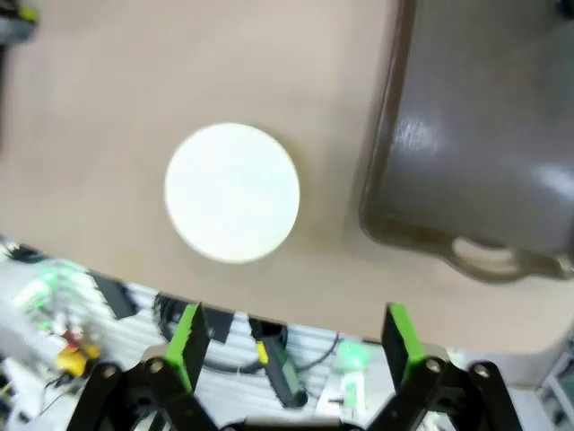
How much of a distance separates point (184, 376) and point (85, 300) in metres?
0.61

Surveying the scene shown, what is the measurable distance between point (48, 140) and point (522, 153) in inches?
20.65

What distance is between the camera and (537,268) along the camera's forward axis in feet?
0.89

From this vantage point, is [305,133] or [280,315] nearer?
[305,133]

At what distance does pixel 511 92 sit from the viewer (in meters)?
0.24

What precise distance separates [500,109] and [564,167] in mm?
104

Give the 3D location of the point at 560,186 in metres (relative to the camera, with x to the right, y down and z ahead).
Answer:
(0.289, -0.038, 0.257)

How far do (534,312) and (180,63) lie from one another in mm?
488

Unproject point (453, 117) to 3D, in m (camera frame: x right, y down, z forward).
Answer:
(0.148, -0.094, 0.256)

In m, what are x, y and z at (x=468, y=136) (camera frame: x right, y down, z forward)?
(0.165, -0.079, 0.259)

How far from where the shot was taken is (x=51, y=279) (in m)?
0.55

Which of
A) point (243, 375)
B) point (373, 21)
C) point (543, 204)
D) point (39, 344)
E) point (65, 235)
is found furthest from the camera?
point (39, 344)

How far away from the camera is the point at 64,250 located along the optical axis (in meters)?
0.36

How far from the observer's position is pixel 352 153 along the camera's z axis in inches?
11.12

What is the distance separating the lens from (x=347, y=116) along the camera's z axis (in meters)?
0.27

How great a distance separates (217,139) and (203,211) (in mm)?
61

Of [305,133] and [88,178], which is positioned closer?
[305,133]

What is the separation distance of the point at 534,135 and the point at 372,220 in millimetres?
190

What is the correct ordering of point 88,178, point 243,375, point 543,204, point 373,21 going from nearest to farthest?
point 373,21 → point 543,204 → point 88,178 → point 243,375

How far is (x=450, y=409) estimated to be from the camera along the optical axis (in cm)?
8.6

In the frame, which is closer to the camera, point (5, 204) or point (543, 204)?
point (543, 204)

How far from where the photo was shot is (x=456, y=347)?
1.106ft

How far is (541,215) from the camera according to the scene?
0.888ft
